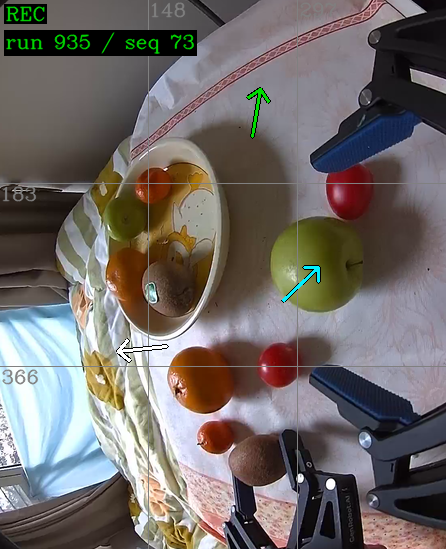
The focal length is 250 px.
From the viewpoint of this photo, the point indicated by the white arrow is 71.6 cm away.
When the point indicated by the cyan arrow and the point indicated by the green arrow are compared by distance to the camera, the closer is the point indicated by the cyan arrow.
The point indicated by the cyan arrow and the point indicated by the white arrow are 75.6 cm apart.
